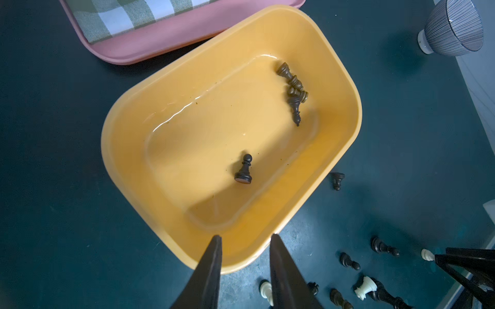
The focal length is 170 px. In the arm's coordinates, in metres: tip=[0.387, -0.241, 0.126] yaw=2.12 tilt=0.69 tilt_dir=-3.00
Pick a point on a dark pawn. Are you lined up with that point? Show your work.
Dark pawn: pixel (243, 177)
Going straight down, the gripper lands at: (215, 212)
Offset right in the picture ≈ 0.030 m
Offset up in the picture ≈ 0.037 m
Picture right, in the arm's axes = (cos(yaw), sin(yaw)) = (cos(2.12), sin(2.12)) = (-0.522, 0.853)
Picture up, in the arm's axes = (-sin(yaw), cos(yaw)) = (-0.853, -0.522)
Move = offset right · picture right + offset up · picture up = 0.030 · (-0.522, 0.853) + 0.037 · (-0.853, -0.522) = (-0.047, 0.006) m
Goal = tip + move = (0.387, -0.241) + (-0.047, 0.006) = (0.340, -0.235) m
Length of the move = √((-0.047)² + 0.006²) = 0.047 m
Lined up (within 0.02 m)? 0.047 ≥ 0.02, so no
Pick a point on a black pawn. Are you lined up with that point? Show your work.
Black pawn: pixel (346, 261)
Going straight down, the gripper lands at: (215, 212)
Offset right in the picture ≈ 0.182 m
Offset up in the picture ≈ -0.070 m
Picture right, in the arm's axes = (cos(yaw), sin(yaw)) = (cos(2.12), sin(2.12)) = (-0.522, 0.853)
Picture up, in the arm's axes = (-sin(yaw), cos(yaw)) = (-0.853, -0.522)
Move = offset right · picture right + offset up · picture up = 0.182 · (-0.522, 0.853) + (-0.070) · (-0.853, -0.522) = (-0.035, 0.192) m
Goal = tip + move = (0.387, -0.241) + (-0.035, 0.192) = (0.352, -0.049) m
Length of the move = √((-0.035)² + 0.192²) = 0.195 m
Lined up (within 0.02 m)? 0.195 ≥ 0.02, so no
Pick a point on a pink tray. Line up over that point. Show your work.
Pink tray: pixel (196, 25)
Going straight down, the gripper lands at: (215, 212)
Offset right in the picture ≈ -0.030 m
Offset up in the picture ≈ 0.210 m
Picture right, in the arm's axes = (cos(yaw), sin(yaw)) = (cos(2.12), sin(2.12)) = (-0.522, 0.853)
Picture up, in the arm's axes = (-sin(yaw), cos(yaw)) = (-0.853, -0.522)
Move = offset right · picture right + offset up · picture up = -0.030 · (-0.522, 0.853) + 0.210 · (-0.853, -0.522) = (-0.163, -0.135) m
Goal = tip + move = (0.387, -0.241) + (-0.163, -0.135) = (0.224, -0.376) m
Length of the move = √((-0.163)² + (-0.135)²) = 0.212 m
Already lined up (within 0.02 m)? 0.212 ≥ 0.02, so no
